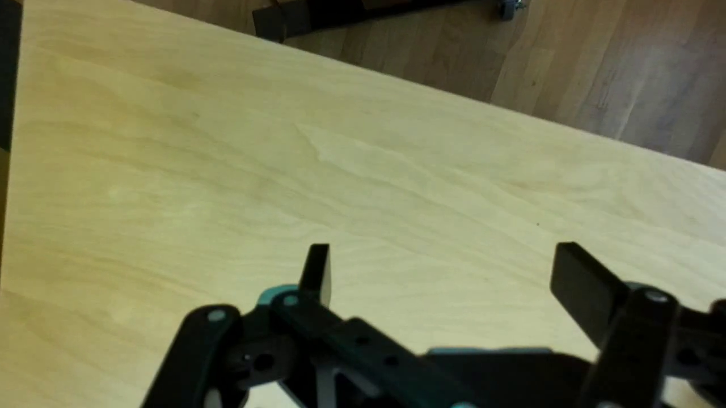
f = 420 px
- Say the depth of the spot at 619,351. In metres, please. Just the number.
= 0.087
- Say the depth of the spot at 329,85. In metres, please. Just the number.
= 0.363
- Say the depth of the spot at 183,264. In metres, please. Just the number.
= 0.415
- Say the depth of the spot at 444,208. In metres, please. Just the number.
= 0.375
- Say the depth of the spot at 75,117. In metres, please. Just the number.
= 0.393
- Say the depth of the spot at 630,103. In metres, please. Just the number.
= 1.010
